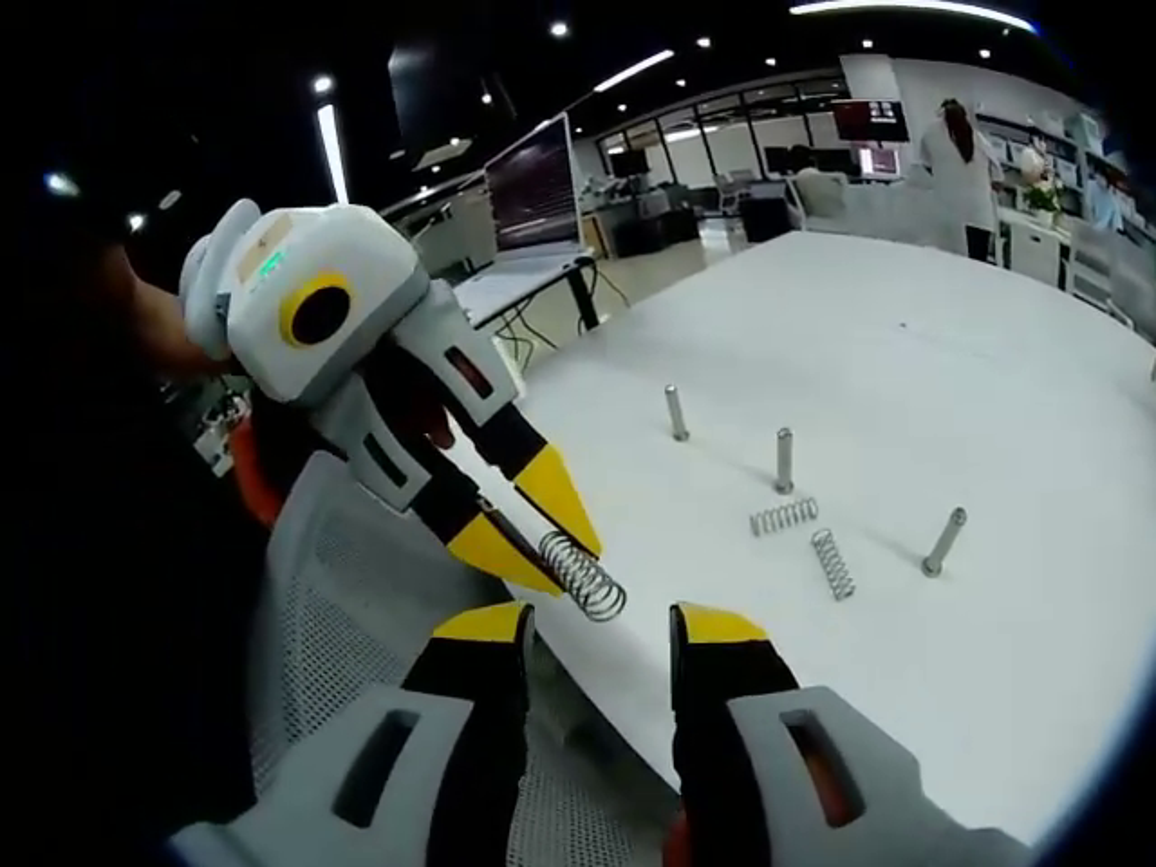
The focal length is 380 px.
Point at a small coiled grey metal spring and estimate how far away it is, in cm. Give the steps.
Pixel: (580, 573)
Endpoints: (565, 590), (597, 560)
Span in pixels = √((597 − 565)² + (590 − 560)²) = 44 px
Physical span ≈ 1.7 cm
Depth = focal length × physical span / span in pixels = 380 × 1.7 / 44 = 14.7 cm
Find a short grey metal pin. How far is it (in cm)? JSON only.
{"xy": [672, 392], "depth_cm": 34.1}
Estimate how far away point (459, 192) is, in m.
4.940
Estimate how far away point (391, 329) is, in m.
0.135
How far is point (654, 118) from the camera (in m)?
4.406
